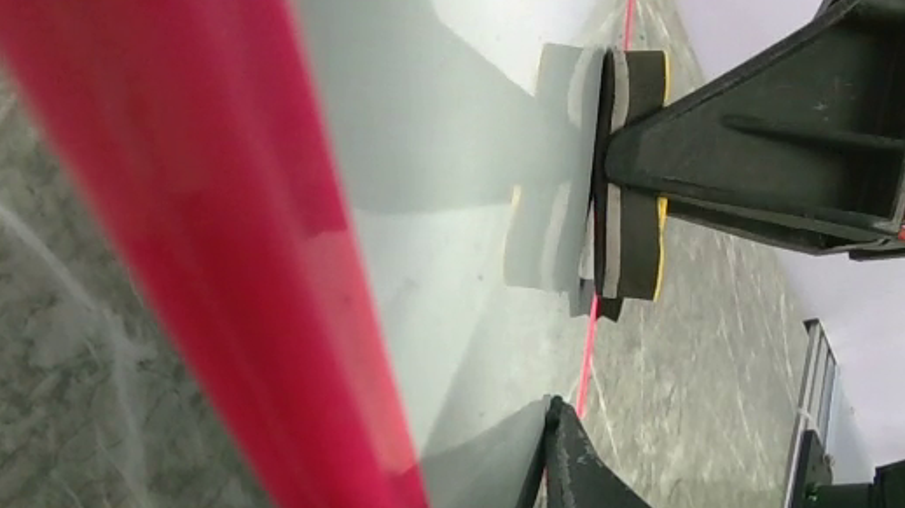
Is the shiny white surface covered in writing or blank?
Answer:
The shiny white surface looks blank.
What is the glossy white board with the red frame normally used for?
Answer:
writing with dry-erase markers
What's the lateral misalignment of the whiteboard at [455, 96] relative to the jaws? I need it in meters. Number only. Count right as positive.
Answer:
-0.006
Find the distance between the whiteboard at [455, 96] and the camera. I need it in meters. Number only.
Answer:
0.086
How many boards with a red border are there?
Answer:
There is one board with a red border.
